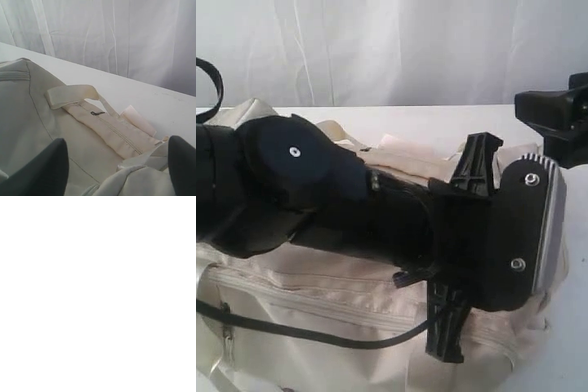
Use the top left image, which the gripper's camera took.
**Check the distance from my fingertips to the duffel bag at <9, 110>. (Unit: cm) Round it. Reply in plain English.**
Around 33 centimetres, I'd say.

